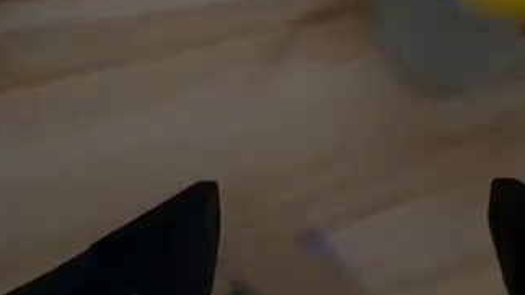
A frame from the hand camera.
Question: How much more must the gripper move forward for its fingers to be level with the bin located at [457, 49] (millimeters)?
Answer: 157 mm.

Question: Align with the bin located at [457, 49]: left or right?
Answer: Right.

